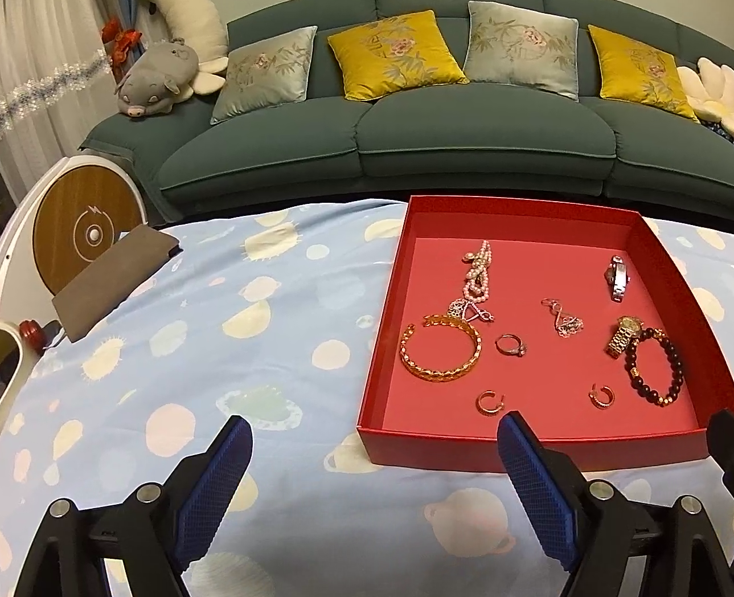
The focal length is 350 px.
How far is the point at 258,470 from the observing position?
200 millimetres

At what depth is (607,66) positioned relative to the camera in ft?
2.797

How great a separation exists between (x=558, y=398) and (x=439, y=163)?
765 mm

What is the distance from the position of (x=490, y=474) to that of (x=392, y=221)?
294 millimetres

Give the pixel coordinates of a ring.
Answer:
(511, 346)

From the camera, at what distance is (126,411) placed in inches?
9.75

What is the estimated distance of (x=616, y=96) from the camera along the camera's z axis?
85.6cm

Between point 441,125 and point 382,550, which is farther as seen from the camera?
point 441,125

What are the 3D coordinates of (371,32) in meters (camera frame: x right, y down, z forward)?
(0.009, -0.980, 1.028)

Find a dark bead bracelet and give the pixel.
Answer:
[656, 366]

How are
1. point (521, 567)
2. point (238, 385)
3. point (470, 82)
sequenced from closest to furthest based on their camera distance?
point (521, 567), point (238, 385), point (470, 82)

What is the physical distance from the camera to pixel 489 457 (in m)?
0.163

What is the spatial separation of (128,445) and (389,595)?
22.7 centimetres

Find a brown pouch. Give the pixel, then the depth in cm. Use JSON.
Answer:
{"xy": [113, 280], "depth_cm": 39.6}

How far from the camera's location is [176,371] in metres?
0.275

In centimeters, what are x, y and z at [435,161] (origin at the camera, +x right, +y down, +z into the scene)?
(17.1, -35.2, 84.4)

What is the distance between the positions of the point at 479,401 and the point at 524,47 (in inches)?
49.27

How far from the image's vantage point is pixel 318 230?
0.406m

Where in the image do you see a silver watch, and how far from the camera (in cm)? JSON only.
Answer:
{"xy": [618, 277], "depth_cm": 25.7}

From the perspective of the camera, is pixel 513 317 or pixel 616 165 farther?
pixel 616 165

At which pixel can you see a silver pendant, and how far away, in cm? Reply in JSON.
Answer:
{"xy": [565, 318], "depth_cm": 25.0}

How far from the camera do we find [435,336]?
0.853ft

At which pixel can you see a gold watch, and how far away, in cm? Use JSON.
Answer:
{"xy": [624, 334], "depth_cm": 21.4}
